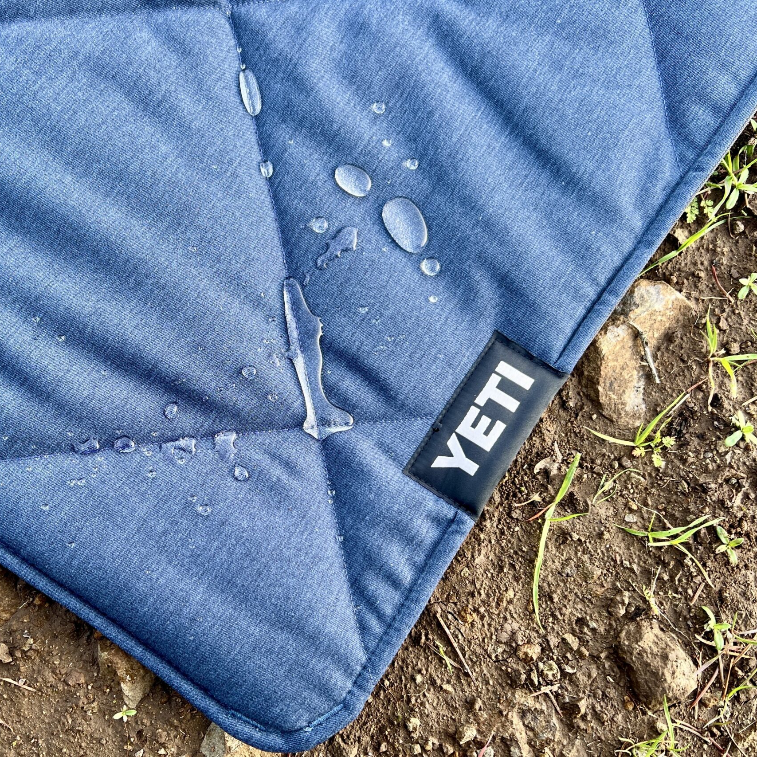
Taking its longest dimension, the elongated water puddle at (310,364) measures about 5.6 cm.
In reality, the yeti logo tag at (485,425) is 2.9 cm wide.
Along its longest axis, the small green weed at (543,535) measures 6.6 cm.
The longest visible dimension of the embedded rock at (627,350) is 5.5 cm.
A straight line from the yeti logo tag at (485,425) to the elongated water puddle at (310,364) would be 6.5 cm long.
